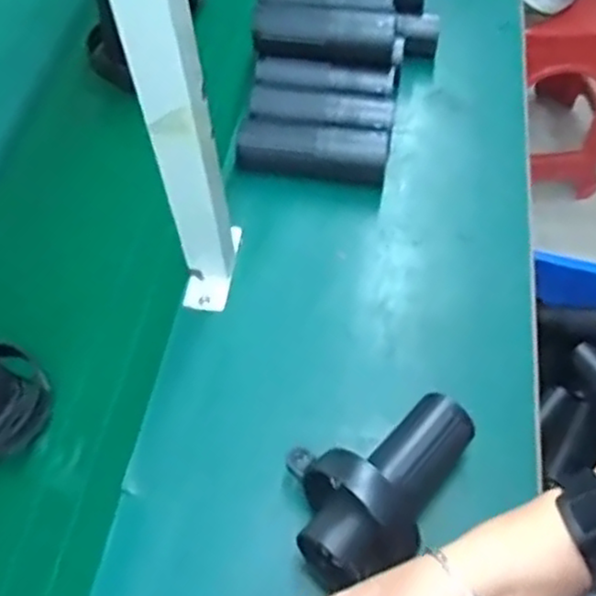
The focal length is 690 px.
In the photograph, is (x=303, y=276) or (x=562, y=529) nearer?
(x=562, y=529)

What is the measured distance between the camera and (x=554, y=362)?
3.609 feet

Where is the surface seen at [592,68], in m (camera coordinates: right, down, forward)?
(0.622, -0.484, 1.379)

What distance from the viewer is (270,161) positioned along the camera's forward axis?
747 millimetres

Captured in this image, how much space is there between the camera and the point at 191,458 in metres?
0.641

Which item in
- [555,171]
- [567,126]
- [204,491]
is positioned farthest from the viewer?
[567,126]

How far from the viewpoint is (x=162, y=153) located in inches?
21.41

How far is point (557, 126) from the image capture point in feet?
6.062

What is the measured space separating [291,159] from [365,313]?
18.8 centimetres

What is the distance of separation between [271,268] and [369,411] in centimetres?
17.4

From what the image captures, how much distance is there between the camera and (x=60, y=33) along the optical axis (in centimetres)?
102.5

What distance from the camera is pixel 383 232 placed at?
28.58 inches

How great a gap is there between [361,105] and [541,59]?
2.502ft

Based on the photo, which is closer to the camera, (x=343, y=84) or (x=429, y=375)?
(x=429, y=375)

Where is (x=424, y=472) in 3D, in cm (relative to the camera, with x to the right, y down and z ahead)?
(9.8, 13.3, 53.4)

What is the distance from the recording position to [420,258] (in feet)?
2.365

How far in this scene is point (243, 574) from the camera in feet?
2.022

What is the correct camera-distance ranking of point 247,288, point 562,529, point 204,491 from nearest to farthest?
point 562,529 < point 204,491 < point 247,288

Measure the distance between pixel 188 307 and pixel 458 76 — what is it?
45.5cm

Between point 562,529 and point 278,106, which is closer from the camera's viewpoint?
point 562,529

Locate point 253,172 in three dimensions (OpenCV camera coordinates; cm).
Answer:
(-4.8, -13.7, 75.3)

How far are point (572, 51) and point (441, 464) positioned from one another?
1.118m

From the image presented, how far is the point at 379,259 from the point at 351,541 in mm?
302
